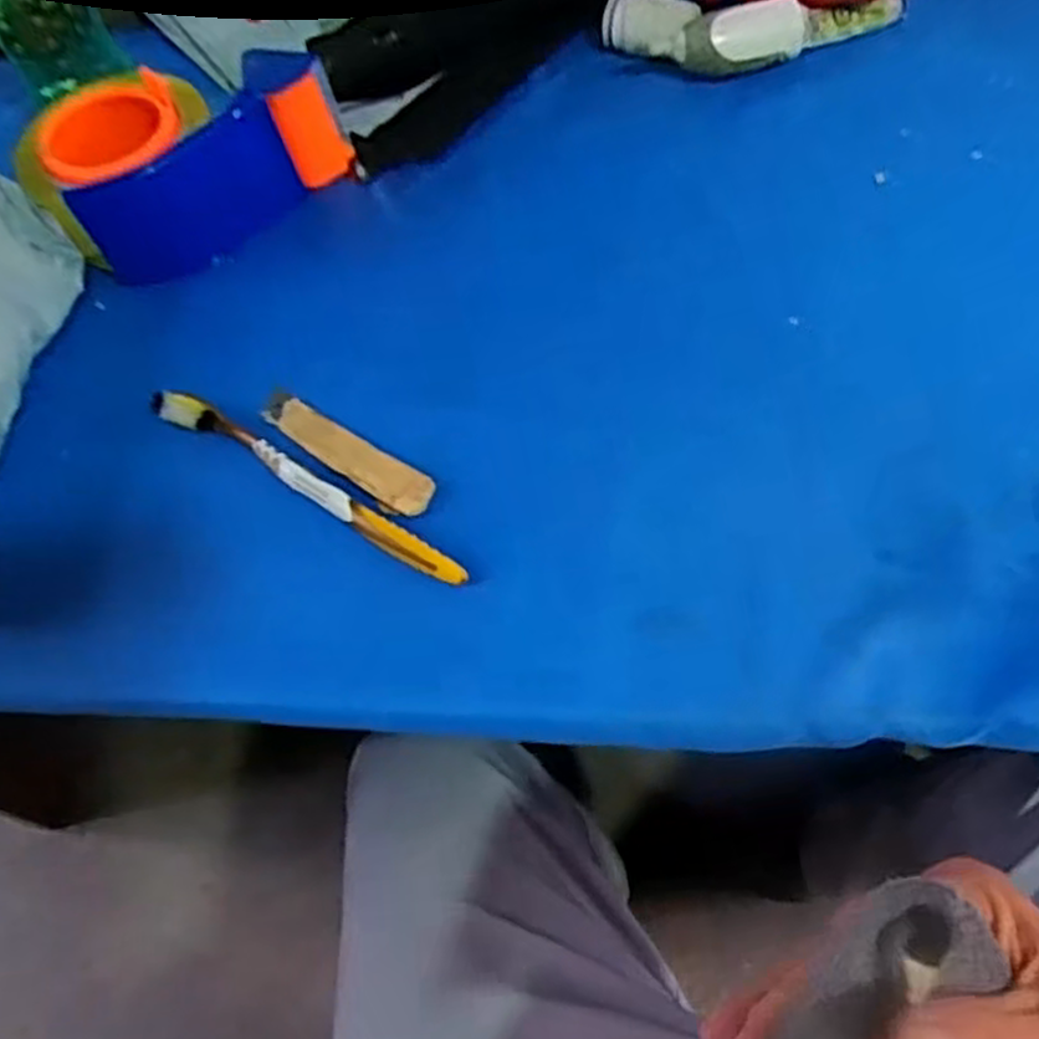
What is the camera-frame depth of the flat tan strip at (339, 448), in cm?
45.1
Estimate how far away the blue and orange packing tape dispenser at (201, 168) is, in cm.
50.7
